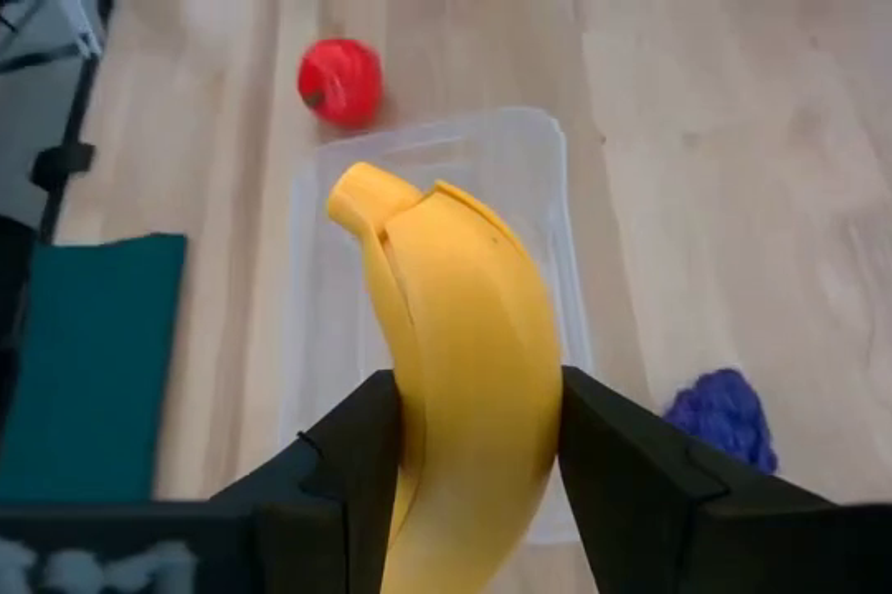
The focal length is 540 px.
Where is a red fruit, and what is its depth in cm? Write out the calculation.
Pixel: (339, 76)
Endpoints: (339, 40), (339, 124)
Size in the image = 124 - 40 = 84 px
Physical size ≈ 5.3 cm
Depth = focal length · physical size / size in the image = 540 · 5.3 / 84 = 34.1 cm
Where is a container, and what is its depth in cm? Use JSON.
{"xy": [493, 150], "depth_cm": 35.5}
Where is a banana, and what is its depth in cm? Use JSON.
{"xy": [463, 307], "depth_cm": 9.2}
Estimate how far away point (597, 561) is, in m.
0.08
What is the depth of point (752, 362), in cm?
27.3
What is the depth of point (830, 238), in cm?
28.6
